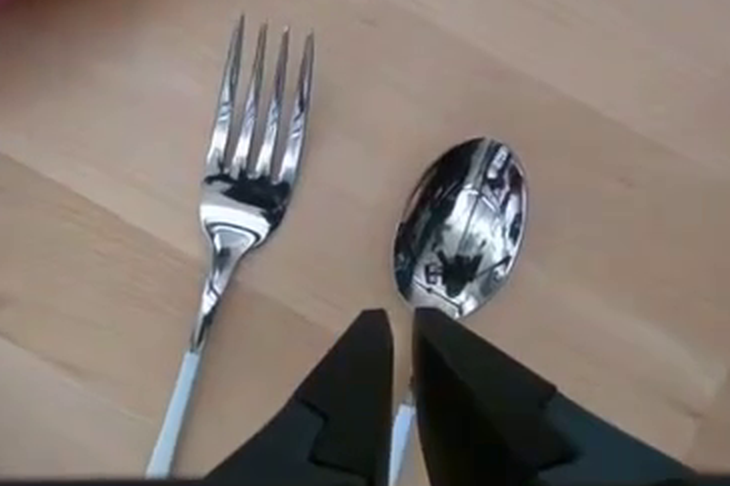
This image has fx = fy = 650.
If the screen darkens row by row starting at the top, which of the fork at x=247, y=173 or the spoon at x=463, y=253 goes dark first?
Options: the fork | the spoon
-> the fork
Suppose a pointer is wrongly resting on the fork at x=247, y=173 instead of the spoon at x=463, y=253. To fix it, should it slide left or right in the picture?
Options: right | left
-> right
Suppose someone pokes the fork at x=247, y=173 so it slides right in the picture; does it go away from the centre or toward the centre of the frame?
Options: away from the centre | toward the centre
-> toward the centre
